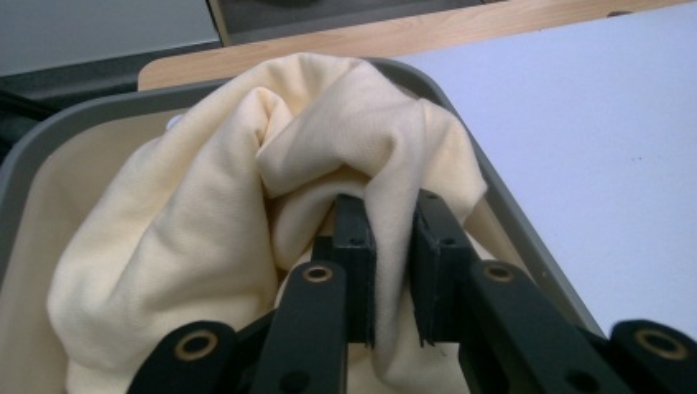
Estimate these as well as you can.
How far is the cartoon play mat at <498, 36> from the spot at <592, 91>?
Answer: Cartoon play mat not visible
